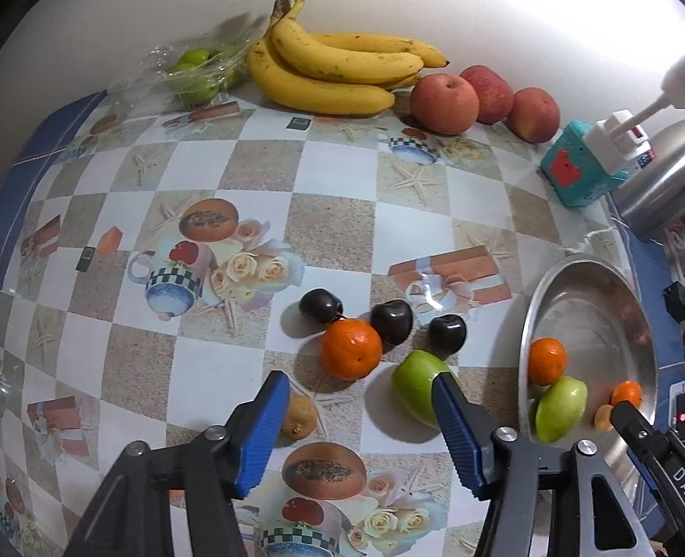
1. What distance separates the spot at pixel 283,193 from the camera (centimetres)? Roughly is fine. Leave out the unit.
22
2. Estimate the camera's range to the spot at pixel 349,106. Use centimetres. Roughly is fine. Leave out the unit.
25
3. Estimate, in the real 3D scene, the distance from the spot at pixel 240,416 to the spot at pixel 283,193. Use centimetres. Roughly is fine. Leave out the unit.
18
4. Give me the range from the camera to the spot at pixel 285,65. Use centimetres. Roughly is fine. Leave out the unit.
24
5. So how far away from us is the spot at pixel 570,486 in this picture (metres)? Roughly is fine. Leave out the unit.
0.04
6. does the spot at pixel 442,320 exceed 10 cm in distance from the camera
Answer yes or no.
Yes
